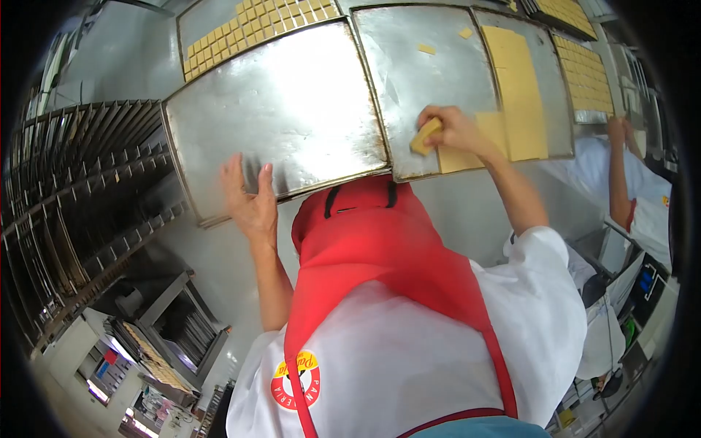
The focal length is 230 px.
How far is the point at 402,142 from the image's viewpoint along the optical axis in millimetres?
468

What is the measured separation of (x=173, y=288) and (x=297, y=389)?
1897mm

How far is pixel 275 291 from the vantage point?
0.357 metres

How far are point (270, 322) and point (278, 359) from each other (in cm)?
16.1

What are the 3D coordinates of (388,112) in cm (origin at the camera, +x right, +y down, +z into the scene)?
(10.0, -25.0, 43.9)

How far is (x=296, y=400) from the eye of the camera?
0.167 metres

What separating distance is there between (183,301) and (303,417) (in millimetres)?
1906

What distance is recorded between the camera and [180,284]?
1.501 meters

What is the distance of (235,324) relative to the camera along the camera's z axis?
1.926 m

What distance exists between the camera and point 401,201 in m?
0.597

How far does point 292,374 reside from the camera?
192 millimetres

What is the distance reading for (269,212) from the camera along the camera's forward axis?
32.8 cm

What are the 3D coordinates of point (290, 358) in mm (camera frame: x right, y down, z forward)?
(-58, 144, 209)

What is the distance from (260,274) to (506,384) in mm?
371

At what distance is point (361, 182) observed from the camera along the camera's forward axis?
0.628 meters

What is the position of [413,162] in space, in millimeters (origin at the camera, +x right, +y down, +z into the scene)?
(160, -147, 485)
